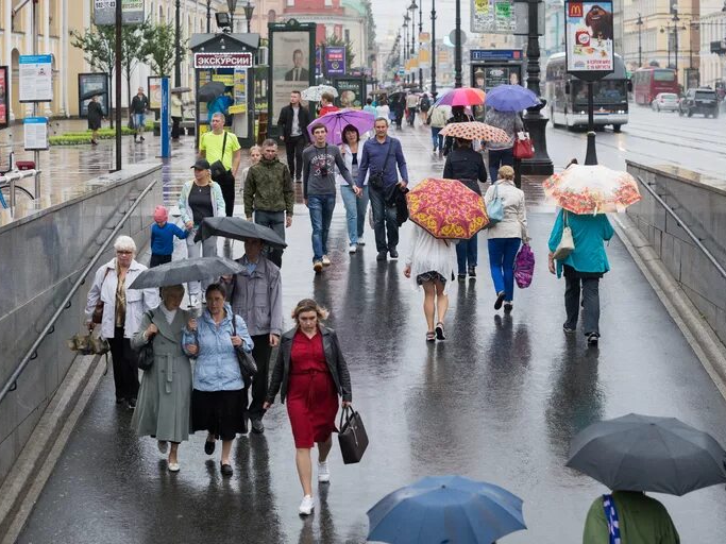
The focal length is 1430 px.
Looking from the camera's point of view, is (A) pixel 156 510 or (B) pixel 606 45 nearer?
(A) pixel 156 510

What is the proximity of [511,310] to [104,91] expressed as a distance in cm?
2988

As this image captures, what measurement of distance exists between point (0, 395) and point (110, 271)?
247 centimetres

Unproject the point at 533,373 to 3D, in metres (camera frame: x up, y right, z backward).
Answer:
(-0.86, 1.44, -12.07)

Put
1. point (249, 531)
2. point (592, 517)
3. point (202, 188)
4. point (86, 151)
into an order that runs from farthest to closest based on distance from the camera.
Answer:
point (86, 151)
point (202, 188)
point (249, 531)
point (592, 517)

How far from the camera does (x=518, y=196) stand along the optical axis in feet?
46.8

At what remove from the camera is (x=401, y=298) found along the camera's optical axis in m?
15.3

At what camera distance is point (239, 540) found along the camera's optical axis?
817 centimetres

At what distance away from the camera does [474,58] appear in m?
49.5

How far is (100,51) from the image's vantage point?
52.5 meters

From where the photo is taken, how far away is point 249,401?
11.2 meters

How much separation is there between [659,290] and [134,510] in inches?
325

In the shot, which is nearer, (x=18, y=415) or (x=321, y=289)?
(x=18, y=415)

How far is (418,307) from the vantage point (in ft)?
48.7

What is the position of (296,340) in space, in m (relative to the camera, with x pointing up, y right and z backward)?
(-0.41, -0.40, -8.60)

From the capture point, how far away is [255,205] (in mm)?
15412

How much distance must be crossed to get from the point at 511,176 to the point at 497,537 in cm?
957

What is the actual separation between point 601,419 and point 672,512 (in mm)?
1989

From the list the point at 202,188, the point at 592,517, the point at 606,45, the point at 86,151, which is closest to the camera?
the point at 592,517

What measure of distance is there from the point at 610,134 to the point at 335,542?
48.7 meters

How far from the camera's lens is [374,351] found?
12.9 meters

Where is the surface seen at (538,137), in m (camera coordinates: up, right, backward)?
(2.68, 3.50, -28.48)

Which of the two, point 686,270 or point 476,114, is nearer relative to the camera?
point 686,270
